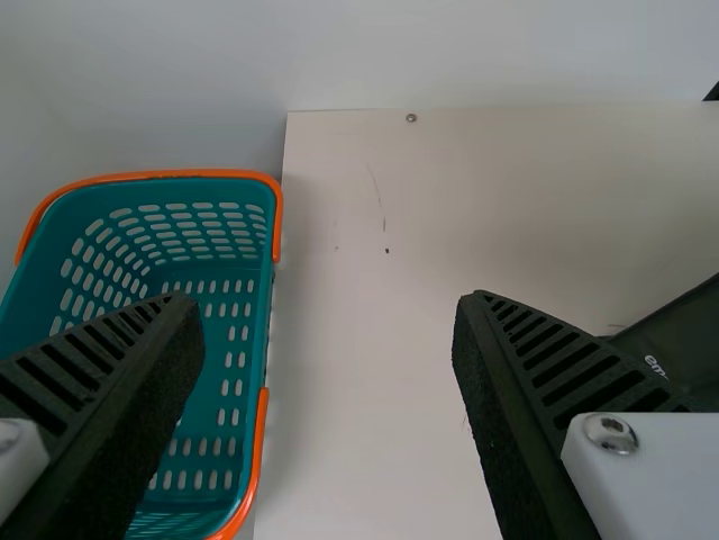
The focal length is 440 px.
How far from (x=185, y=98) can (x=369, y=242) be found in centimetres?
32.8

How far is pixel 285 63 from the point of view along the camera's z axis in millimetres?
547

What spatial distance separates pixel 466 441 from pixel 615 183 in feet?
1.201

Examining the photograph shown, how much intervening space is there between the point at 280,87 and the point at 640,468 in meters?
0.598

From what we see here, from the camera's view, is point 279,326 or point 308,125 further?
point 308,125

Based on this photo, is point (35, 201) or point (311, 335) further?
point (35, 201)

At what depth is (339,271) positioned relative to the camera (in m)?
0.499

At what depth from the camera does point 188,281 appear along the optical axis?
2.167ft

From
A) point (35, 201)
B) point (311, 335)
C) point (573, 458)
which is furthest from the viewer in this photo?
point (35, 201)

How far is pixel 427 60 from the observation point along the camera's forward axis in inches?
21.34

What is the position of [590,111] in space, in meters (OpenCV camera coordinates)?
(0.316, -0.207, 0.595)

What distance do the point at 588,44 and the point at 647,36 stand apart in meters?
0.067

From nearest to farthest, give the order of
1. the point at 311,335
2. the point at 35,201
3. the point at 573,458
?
the point at 573,458, the point at 311,335, the point at 35,201

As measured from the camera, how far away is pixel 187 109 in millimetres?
611

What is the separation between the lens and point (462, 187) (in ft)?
1.787

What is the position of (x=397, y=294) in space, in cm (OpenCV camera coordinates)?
(4.1, 3.4, 48.4)

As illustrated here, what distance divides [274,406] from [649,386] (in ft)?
1.310

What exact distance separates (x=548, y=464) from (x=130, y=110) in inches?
27.21

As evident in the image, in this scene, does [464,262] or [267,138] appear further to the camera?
[267,138]

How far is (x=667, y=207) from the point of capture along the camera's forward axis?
522 millimetres

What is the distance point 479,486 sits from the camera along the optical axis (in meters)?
0.395

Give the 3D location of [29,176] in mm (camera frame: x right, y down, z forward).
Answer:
(-439, -116, 578)

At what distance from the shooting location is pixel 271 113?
0.617 meters
